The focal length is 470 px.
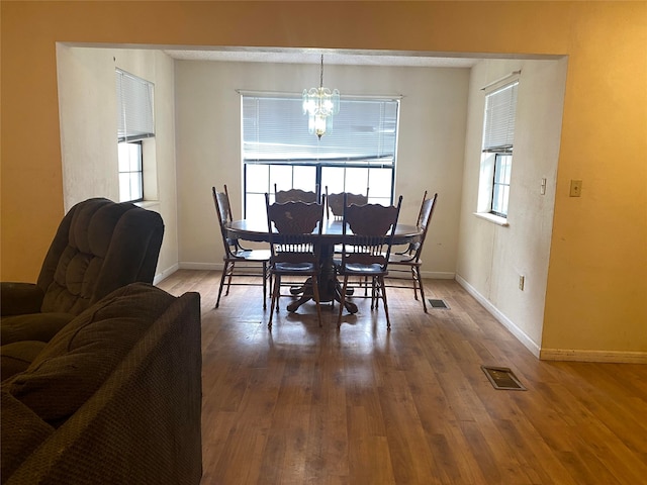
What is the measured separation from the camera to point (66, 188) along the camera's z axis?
10.3 ft

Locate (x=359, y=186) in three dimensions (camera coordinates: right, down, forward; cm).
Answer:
(43, -67, 563)

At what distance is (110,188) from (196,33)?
58.6 inches

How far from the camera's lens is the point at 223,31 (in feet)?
9.84

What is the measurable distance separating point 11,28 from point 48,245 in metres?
1.39

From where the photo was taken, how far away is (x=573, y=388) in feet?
9.16

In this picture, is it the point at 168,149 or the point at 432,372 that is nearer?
the point at 432,372

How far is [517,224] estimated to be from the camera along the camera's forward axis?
368cm

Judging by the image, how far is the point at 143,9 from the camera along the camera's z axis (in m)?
2.98

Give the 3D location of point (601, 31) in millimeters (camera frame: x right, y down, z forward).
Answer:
(1696, -1288, 2900)

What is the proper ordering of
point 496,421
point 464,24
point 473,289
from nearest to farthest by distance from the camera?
point 496,421 → point 464,24 → point 473,289

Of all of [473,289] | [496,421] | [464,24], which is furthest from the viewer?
[473,289]

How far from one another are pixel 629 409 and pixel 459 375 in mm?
893

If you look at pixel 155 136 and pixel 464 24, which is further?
pixel 155 136

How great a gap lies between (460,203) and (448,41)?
2736 millimetres

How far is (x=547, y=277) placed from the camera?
315 cm

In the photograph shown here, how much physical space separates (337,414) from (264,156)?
370 centimetres

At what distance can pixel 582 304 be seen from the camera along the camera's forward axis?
3143 mm

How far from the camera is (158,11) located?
298cm

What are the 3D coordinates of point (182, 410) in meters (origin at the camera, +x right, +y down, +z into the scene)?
(-0.42, 0.51, 1.42)

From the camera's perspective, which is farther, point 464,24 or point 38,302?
point 464,24

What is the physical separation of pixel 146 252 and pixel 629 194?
291 centimetres

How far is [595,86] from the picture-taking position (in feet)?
9.64
